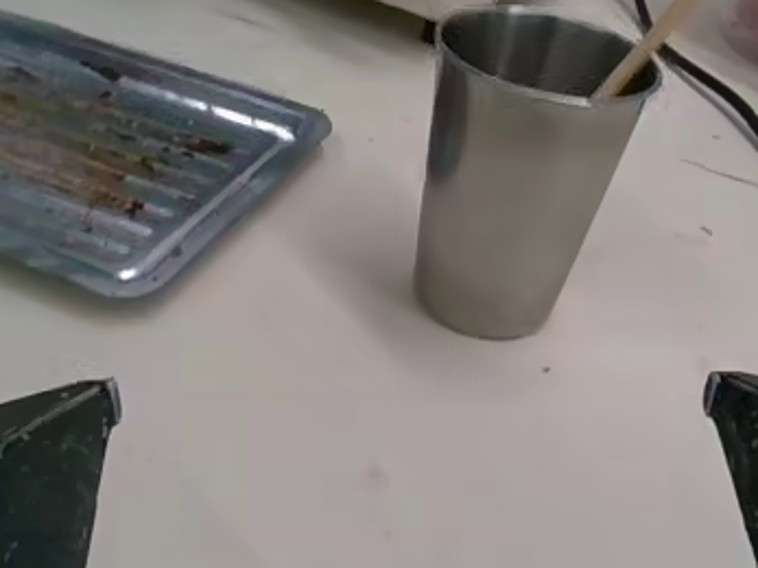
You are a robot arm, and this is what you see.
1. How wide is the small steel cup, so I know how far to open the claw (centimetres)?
5 cm
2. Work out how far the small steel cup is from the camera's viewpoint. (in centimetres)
24 cm
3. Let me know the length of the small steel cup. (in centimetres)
10 cm
